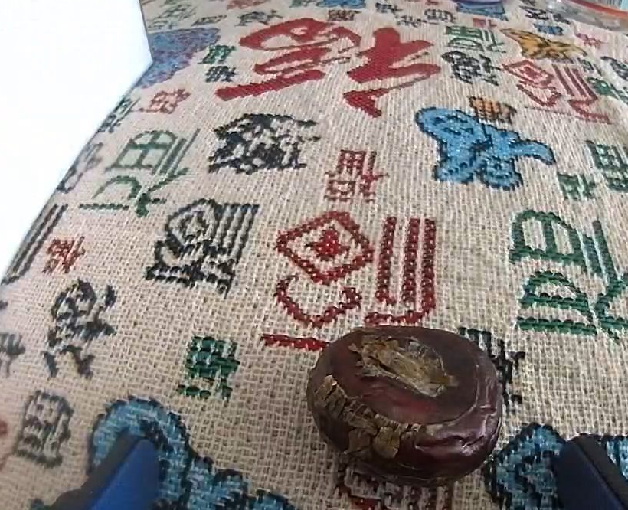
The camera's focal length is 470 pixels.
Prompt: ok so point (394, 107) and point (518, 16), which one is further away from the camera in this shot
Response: point (518, 16)

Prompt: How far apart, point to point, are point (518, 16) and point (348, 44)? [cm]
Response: approximately 15.3cm

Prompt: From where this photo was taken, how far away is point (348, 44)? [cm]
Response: approximately 26.7cm

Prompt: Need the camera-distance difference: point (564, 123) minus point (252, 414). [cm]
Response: approximately 8.6cm

